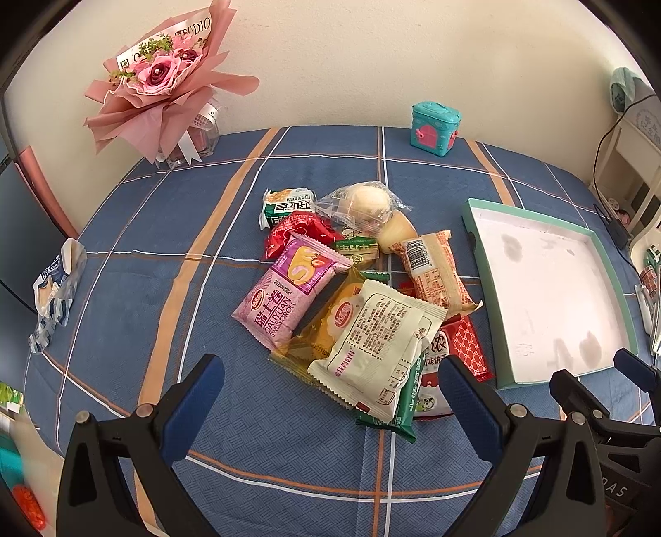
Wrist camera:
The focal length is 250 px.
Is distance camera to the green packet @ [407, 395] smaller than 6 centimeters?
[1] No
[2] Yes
1
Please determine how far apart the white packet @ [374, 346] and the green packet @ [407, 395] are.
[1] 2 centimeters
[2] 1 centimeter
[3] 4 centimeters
3
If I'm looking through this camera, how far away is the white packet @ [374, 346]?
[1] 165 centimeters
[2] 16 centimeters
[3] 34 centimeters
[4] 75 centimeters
2
